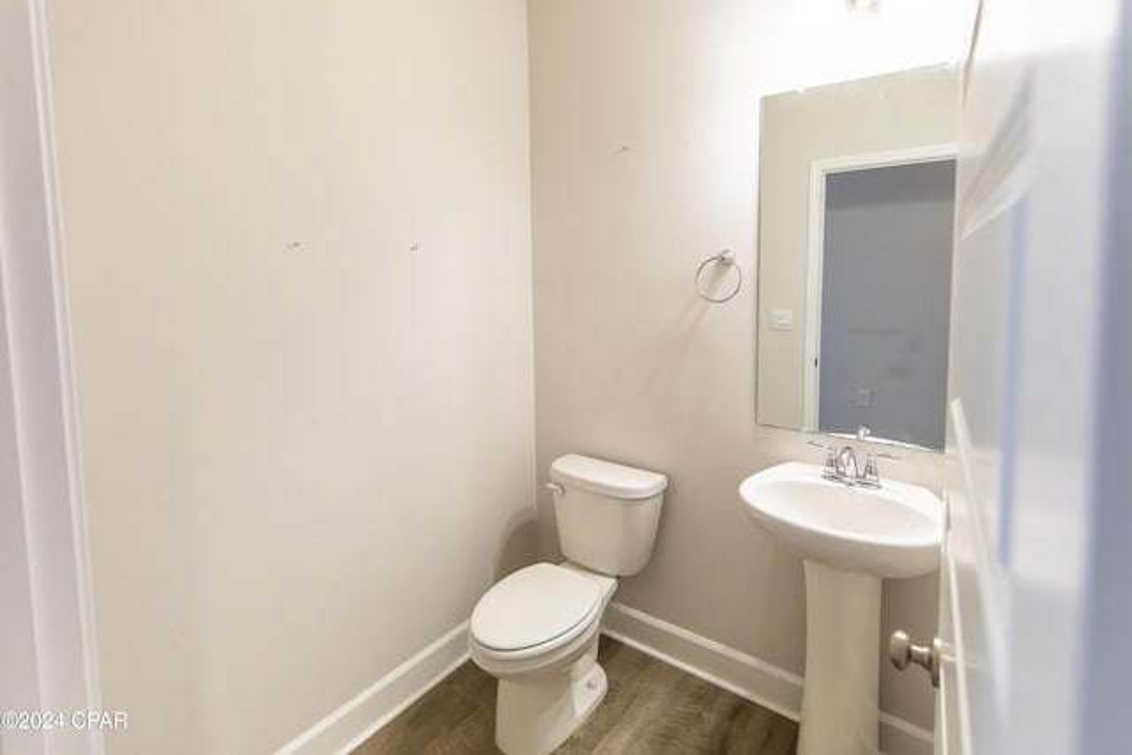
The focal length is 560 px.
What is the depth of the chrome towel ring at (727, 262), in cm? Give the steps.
Edge pixels: (723, 249), (723, 303)
Physical size ≈ 17.5 cm
Size in the image = 303 - 249 = 54 px
Depth = focal length × physical size / size in the image = 560 × 17.5 / 54 = 181.5 cm
